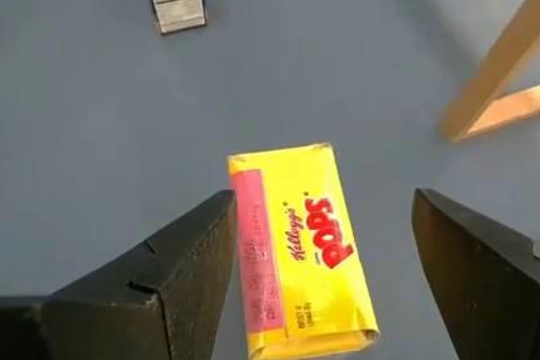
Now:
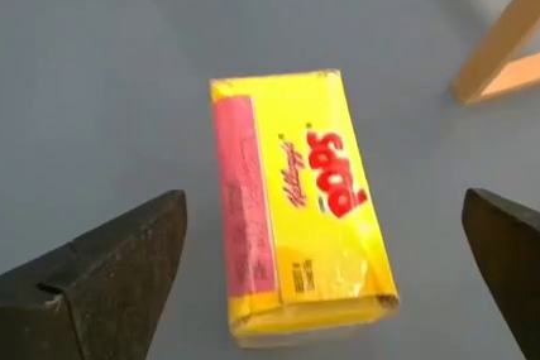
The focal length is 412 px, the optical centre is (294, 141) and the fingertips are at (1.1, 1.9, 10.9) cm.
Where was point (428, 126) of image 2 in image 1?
[418, 163]
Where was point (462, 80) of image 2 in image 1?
[449, 119]
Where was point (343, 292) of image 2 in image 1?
[335, 328]
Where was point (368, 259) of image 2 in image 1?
[355, 300]
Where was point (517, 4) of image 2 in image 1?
[498, 50]
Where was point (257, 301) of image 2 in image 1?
[269, 336]
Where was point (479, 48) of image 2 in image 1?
[465, 89]
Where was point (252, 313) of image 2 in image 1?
[265, 346]
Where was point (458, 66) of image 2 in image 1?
[445, 105]
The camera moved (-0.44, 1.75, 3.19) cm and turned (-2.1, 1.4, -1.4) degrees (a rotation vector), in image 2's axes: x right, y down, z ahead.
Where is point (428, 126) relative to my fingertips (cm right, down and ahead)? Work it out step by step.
Match in image 1: (418, 163)
Lens distortion: small
Corrected for the turn = (418, 163) rotated by (2.1, -1.4, 1.4) degrees = (407, 151)
Shift in y = 151 - 126 = 25 px
Pixels from centre = 151 - 141 = 10 px
Depth = (focal length · move down - pixels from centre · move ahead) / shift = (412 · 1.75 - 10 · 3.19) / 25 = (721 - 31.9) / 25 = 689.1 / 25 = 27.6 cm
Right of the camera = (x - centre x) · depth / focal length = (428 - 294) · 27.6 / 412 = 9.0 cm
Down from the camera = (y - centre y) · depth / focal length = (126 - 141) · 27.6 / 412 = -1.0 cm
From the fingertips = (right, down, depth) - fingertips = (9.0, -1.0, 27.6) - (1.1, 1.9, 10.9) = (7.9, -2.9, 16.7) cm
Is that point where the fingertips would close? no
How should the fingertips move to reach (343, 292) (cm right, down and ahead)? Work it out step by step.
Match in image 1: (335, 328)
Lens distortion: small
Corrected for the turn = (335, 328) rotated by (2.1, -1.4, 1.4) degrees = (320, 311)
Shift in x = 320 - 343 = -23 px
Pixels from centre = 320 - 294 = 26 px
Depth = (focal length · move right - pixels from centre · move ahead) / shift = (412 · (-0.44) - 26 · 3.19) / (-23) = (-181.28 - 82.94) / (-23) = -264.22 / (-23) = 11.5 cm
Right of the camera = (x - centre x) · depth / focal length = (343 - 294) · 11.5 / 412 = 1.4 cm
Down from the camera = (y - centre y) · depth / focal length = (292 - 141) · 11.5 / 412 = 4.2 cm
From the fingertips = (right, down, depth) - fingertips = (1.4, 4.2, 11.5) - (1.1, 1.9, 10.9) = (0.3, 2.3, 0.6) cm
Is that point where the fingertips would close? no
